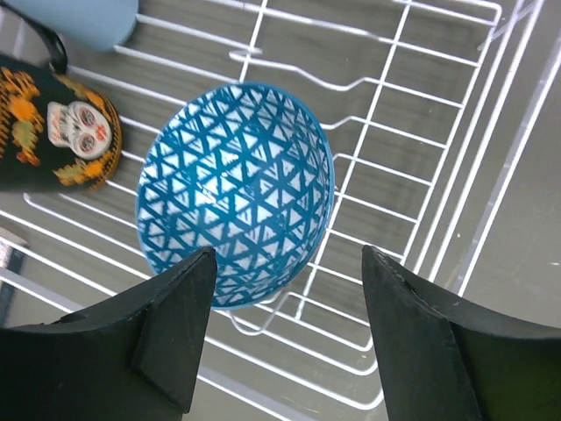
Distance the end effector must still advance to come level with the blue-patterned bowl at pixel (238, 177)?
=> 7.6cm
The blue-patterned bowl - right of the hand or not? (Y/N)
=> N
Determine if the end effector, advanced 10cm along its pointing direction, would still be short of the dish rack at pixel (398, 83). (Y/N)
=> Y
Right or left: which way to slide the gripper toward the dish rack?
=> Right
